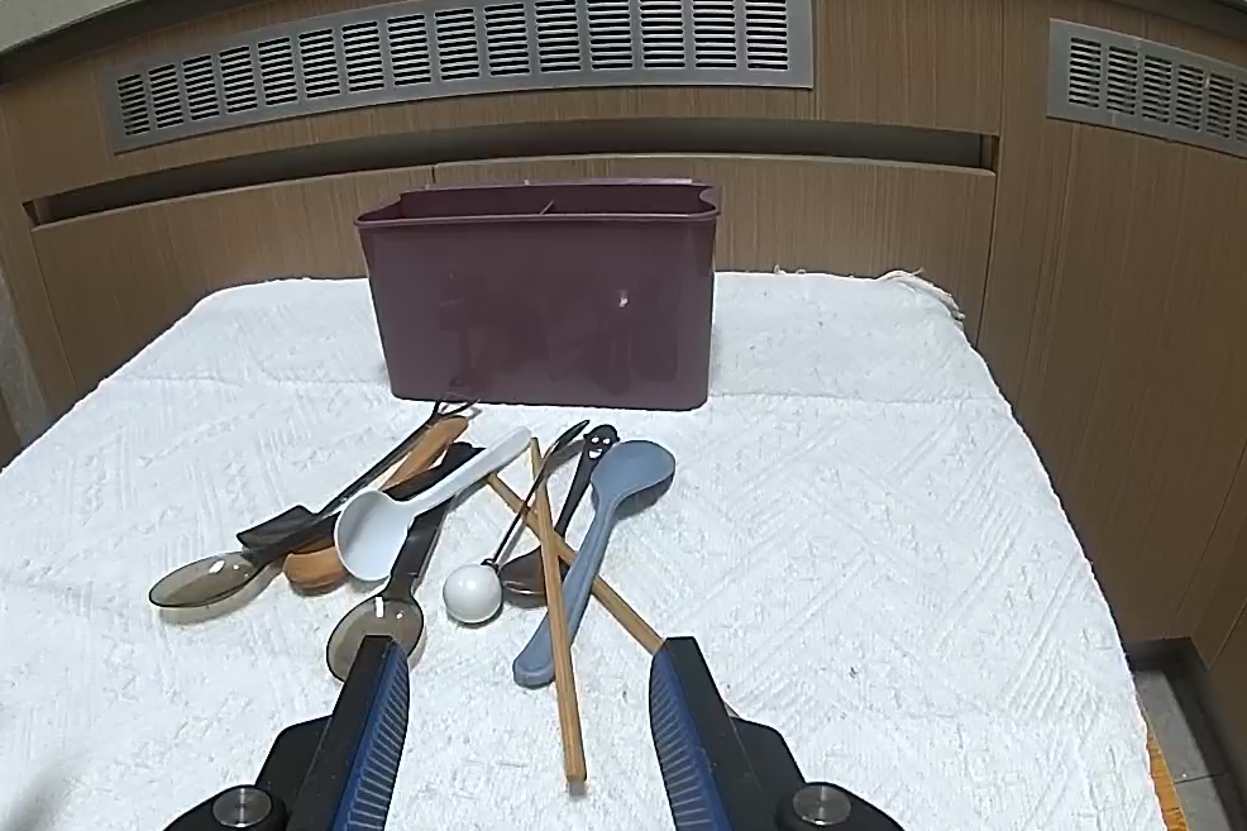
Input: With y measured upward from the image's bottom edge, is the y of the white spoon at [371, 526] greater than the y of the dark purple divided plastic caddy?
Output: no
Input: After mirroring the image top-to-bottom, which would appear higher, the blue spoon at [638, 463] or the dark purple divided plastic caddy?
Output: the blue spoon
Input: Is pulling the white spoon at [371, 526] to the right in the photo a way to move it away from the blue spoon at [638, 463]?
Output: no
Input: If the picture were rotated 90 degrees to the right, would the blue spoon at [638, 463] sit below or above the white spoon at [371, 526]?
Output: below
